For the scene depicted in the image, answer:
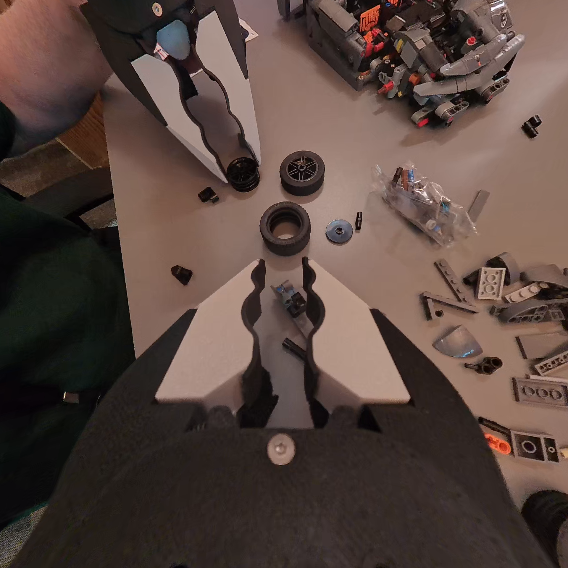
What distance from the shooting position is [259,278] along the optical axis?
124 mm

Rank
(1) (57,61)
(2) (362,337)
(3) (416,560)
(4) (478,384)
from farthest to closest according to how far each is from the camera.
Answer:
(1) (57,61), (4) (478,384), (2) (362,337), (3) (416,560)

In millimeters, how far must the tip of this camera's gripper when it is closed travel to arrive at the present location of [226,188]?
140

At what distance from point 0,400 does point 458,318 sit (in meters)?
0.363

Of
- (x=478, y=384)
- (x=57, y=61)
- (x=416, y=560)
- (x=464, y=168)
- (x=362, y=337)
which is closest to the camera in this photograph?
(x=416, y=560)

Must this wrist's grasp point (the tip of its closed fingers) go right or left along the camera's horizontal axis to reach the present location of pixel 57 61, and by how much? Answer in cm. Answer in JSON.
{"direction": "left", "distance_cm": 23.4}

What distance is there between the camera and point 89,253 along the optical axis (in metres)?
0.296

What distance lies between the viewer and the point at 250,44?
1.002ft

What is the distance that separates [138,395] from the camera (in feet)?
0.207

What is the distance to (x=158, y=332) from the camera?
0.689 ft

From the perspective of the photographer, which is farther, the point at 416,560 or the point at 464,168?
the point at 464,168

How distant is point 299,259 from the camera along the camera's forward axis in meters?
0.215

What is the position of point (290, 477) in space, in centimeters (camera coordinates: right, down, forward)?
(0.1, 3.7, 4.5)

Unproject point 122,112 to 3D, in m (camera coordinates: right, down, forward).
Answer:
(-0.200, -0.213, 0.296)

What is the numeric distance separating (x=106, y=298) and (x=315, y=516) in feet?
1.073

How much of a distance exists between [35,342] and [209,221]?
0.188 meters

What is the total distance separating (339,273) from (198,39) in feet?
0.664

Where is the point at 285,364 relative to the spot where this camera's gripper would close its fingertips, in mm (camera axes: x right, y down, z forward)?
(0, 79, 38)

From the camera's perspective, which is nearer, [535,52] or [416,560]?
[416,560]

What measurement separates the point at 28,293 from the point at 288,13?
0.434m

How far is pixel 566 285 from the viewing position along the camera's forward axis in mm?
173

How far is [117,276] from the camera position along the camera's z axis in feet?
1.014

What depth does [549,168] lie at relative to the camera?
0.691 ft

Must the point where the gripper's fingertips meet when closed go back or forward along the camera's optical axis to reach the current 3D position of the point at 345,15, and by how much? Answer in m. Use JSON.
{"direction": "forward", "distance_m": 0.081}

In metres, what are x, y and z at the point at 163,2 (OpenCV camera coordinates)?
(-0.079, -0.184, 0.156)

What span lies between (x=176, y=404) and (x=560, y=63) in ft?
1.434

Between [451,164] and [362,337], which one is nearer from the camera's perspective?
[362,337]
